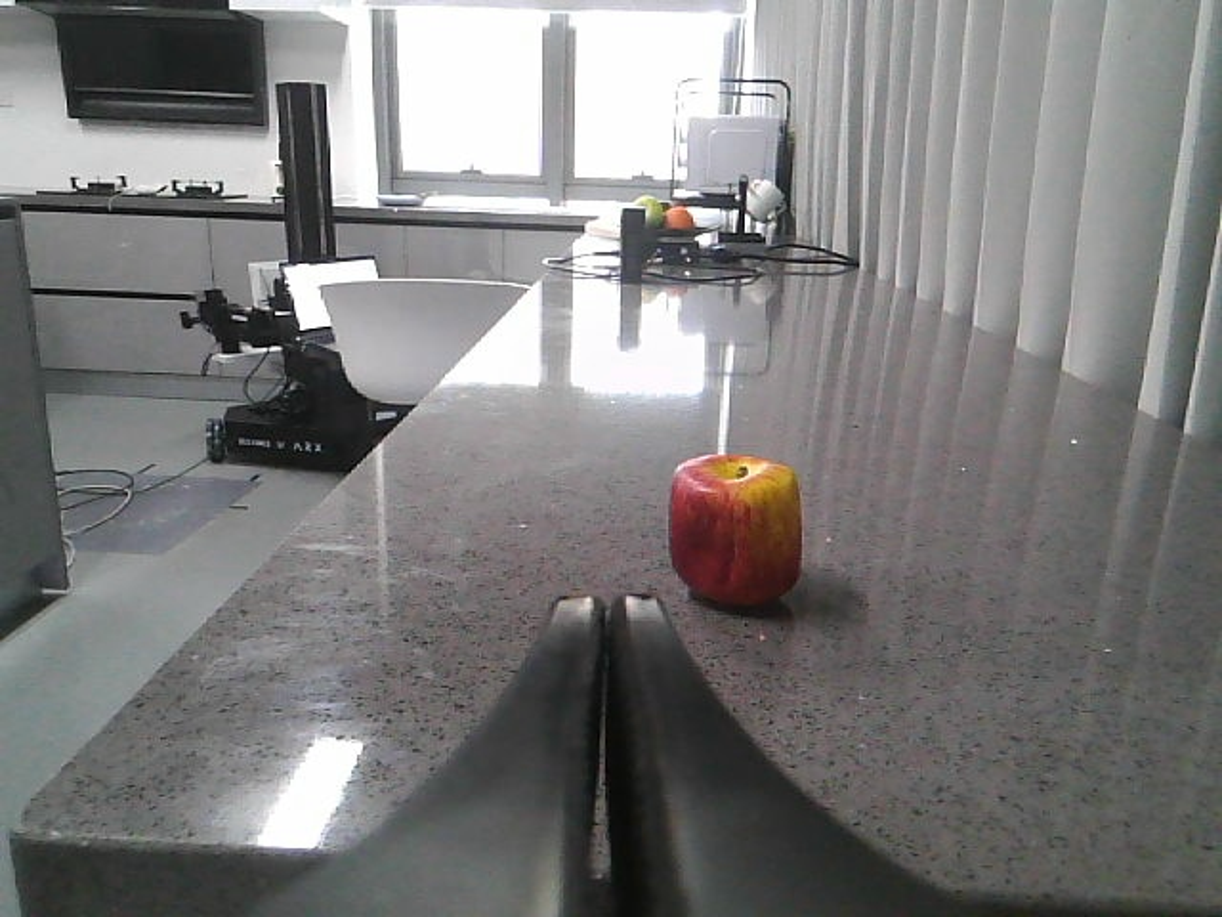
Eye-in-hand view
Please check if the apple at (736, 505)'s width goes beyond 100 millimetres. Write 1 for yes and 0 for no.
0
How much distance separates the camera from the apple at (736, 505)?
about 43.2 centimetres
